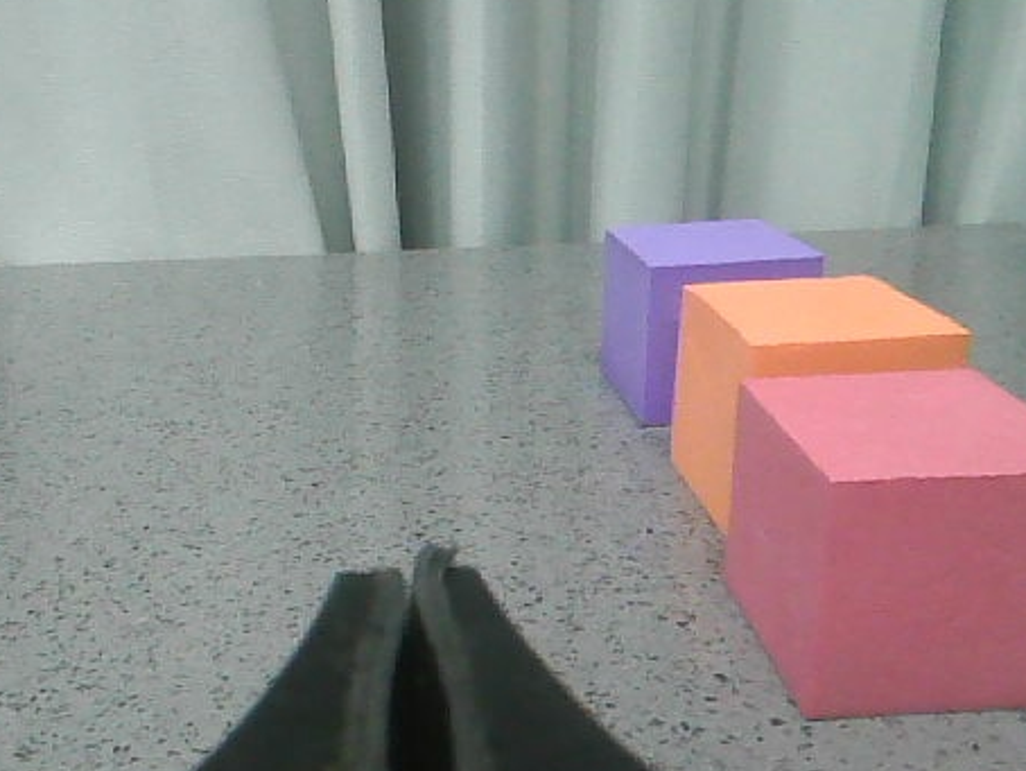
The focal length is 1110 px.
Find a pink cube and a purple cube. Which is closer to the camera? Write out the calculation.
Pink cube: at (923, 521), depth ≈ 22.9 cm
Purple cube: at (656, 261), depth ≈ 38.3 cm
Comparison: 22.9 < 38.3
Closer: pink cube
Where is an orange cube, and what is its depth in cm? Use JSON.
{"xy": [787, 324], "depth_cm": 30.7}
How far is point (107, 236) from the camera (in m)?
0.64
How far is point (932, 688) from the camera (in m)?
0.24
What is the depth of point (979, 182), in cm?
64.7
